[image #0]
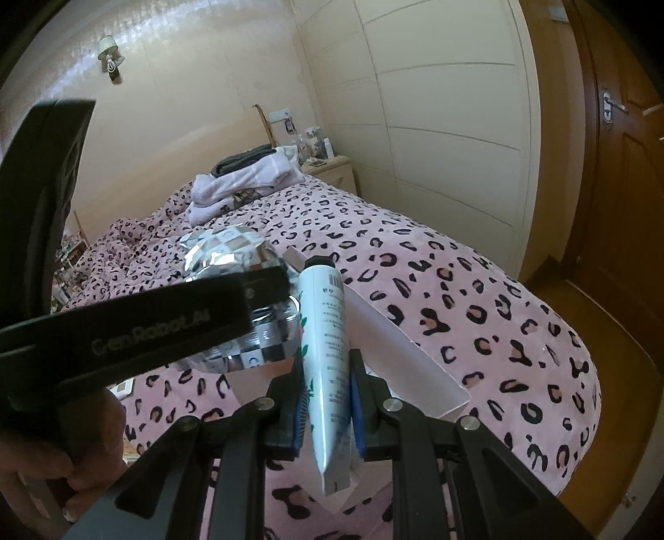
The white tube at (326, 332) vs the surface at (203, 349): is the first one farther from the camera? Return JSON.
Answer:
{"answer": true}
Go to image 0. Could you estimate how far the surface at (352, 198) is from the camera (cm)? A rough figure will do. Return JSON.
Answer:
{"answer_cm": 80}
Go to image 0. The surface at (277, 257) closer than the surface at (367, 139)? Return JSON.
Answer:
{"answer": true}
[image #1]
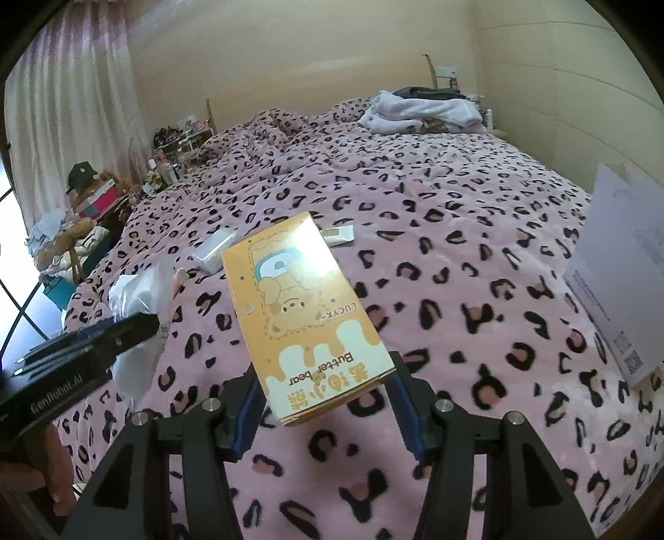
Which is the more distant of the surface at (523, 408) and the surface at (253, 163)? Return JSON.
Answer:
{"answer": "surface at (253, 163)"}
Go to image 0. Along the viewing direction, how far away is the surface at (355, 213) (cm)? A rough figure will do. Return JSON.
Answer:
{"answer_cm": 65}
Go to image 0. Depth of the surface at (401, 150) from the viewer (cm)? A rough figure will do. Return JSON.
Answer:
{"answer_cm": 112}
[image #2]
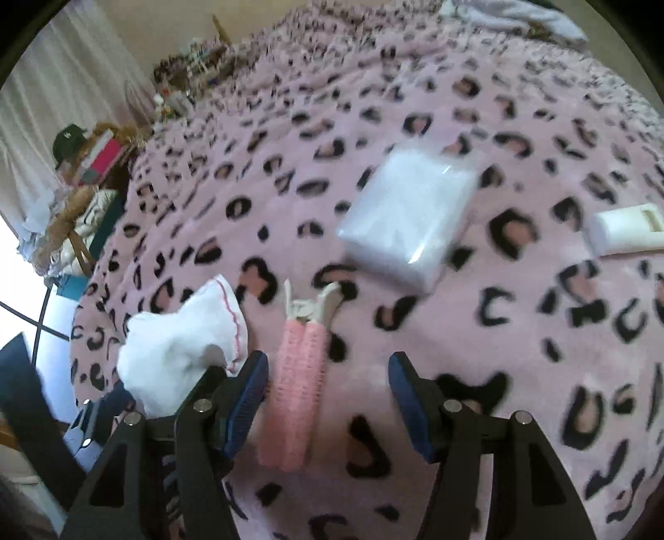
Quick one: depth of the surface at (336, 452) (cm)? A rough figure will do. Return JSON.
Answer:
{"answer_cm": 12}
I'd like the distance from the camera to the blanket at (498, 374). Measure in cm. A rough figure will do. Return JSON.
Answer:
{"answer_cm": 10}
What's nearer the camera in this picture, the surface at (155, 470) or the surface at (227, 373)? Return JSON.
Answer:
{"answer": "surface at (155, 470)"}
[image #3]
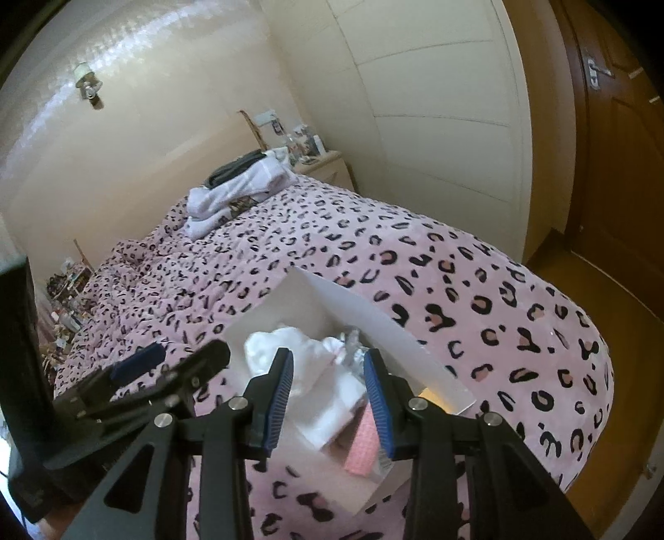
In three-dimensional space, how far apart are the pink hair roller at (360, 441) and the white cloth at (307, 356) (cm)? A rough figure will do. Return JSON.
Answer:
{"answer_cm": 10}
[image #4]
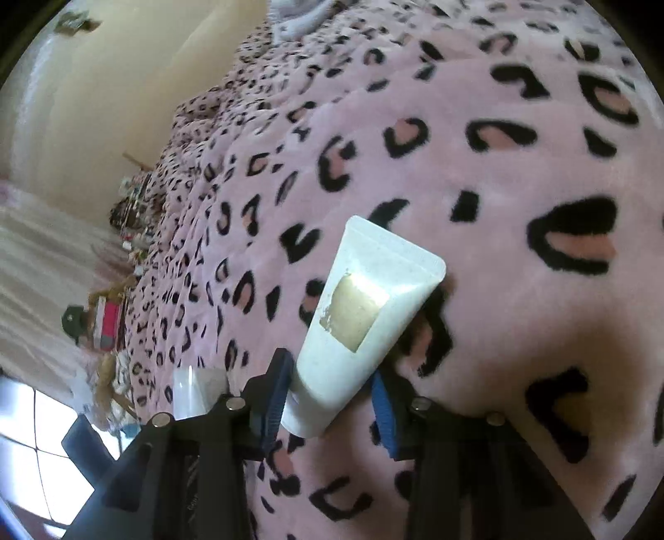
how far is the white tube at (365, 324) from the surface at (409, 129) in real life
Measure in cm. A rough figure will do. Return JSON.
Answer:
{"answer_cm": 11}
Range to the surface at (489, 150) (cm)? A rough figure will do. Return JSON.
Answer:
{"answer_cm": 8}
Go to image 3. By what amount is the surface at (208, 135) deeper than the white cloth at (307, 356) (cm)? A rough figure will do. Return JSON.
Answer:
{"answer_cm": 118}
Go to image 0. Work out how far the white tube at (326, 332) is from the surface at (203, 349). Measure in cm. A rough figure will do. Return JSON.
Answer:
{"answer_cm": 5}
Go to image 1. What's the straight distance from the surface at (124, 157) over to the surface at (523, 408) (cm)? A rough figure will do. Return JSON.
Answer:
{"answer_cm": 220}
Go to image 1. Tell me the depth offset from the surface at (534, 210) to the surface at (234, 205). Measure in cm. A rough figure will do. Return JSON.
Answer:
{"answer_cm": 26}
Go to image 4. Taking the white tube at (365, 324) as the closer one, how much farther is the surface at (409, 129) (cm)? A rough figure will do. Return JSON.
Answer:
{"answer_cm": 4}
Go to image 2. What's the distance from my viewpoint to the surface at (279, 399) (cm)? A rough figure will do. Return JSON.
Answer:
{"answer_cm": 12}
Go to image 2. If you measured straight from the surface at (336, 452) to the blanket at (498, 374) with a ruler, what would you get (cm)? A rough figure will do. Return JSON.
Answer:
{"answer_cm": 9}
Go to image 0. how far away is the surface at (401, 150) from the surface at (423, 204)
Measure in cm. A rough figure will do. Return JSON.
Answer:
{"answer_cm": 30}
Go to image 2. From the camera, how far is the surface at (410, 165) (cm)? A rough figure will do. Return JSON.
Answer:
{"answer_cm": 13}
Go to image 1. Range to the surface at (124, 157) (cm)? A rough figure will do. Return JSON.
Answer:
{"answer_cm": 122}
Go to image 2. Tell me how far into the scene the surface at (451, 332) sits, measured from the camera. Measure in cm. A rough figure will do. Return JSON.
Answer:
{"answer_cm": 12}
